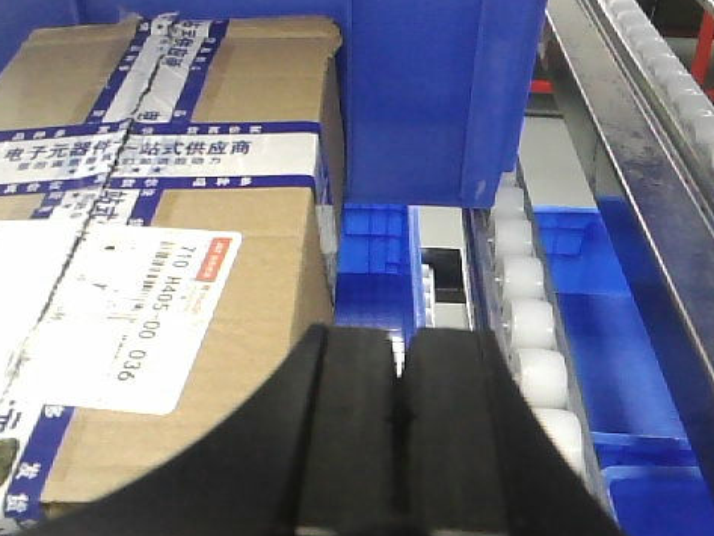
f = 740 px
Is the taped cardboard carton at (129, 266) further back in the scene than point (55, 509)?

Yep

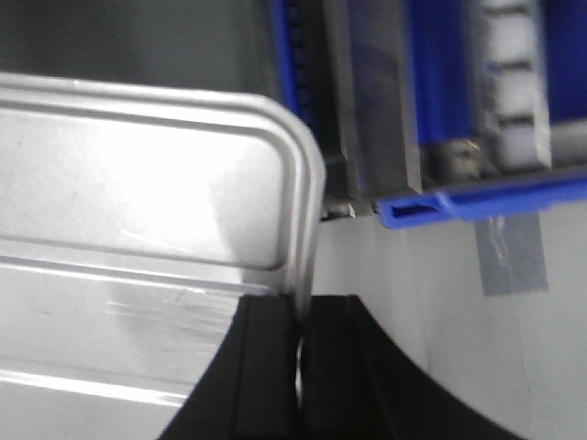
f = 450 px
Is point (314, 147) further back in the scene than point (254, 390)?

Yep

